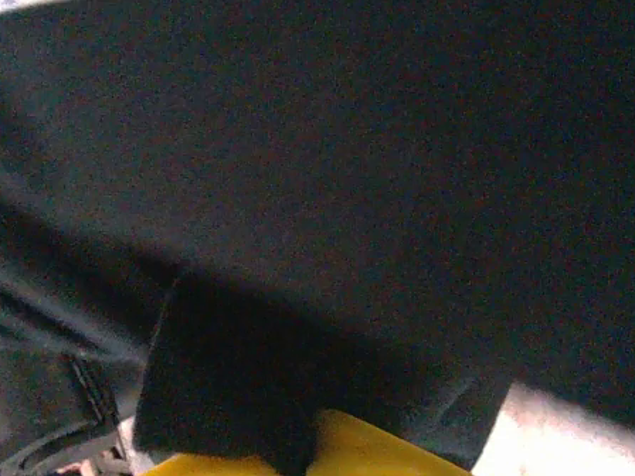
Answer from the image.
Estimate the camera's range to point (305, 224).
Options: 5 inches | 2 inches | 1 inch | 3 inches
3 inches
Checking: how far is point (364, 442) from my camera right now?
Options: 2 inches | 3 inches
3 inches
How far are point (122, 378) and point (20, 172) from each other?
Options: 30 inches | 47 inches | 12 inches | 19 inches
12 inches
Is point (122, 378) out past 33 inches from the camera?
Options: No | Yes
No
Would point (272, 449) be farther from the viewpoint than point (20, 172)?
Options: Yes | No
No
